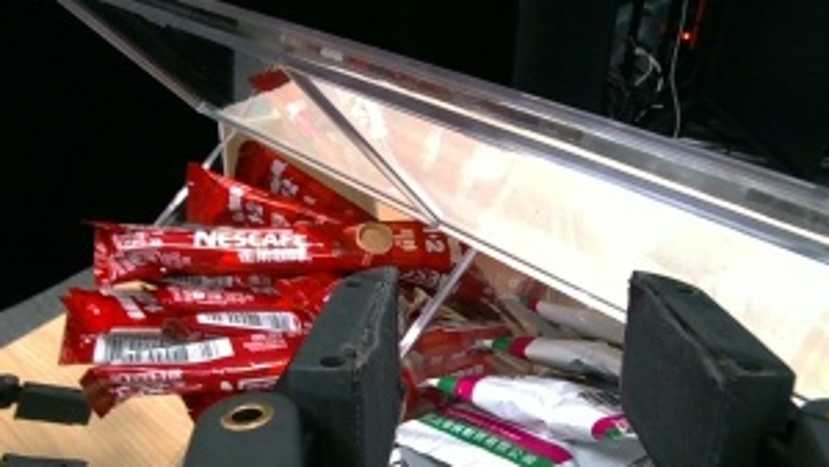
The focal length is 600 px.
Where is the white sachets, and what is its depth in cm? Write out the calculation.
Location: (526, 424)
Edge pixels: (525, 427), (538, 376)
Size in the image = sqrt((538 - 525)^2 + (427 - 376)^2) = 53 px
Real size ≈ 1.5 cm
Depth = focal length * real size / size in the image = 600 * 1.5 / 53 = 17.0 cm
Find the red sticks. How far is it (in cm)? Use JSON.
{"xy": [252, 250], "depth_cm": 20.8}
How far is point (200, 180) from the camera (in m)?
0.231
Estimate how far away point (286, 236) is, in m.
0.213
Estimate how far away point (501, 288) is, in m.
0.213
